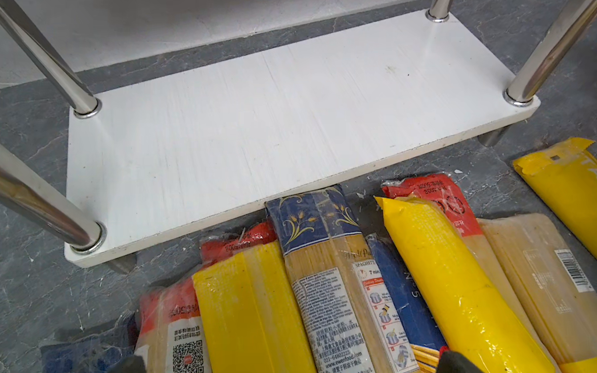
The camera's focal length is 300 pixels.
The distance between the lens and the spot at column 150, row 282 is 305 mm.
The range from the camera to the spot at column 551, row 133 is 406 mm.
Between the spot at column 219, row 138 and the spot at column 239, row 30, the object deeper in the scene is the spot at column 239, row 30.
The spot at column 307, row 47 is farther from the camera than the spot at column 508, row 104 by 53 mm.
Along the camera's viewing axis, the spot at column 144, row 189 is 285 mm out.
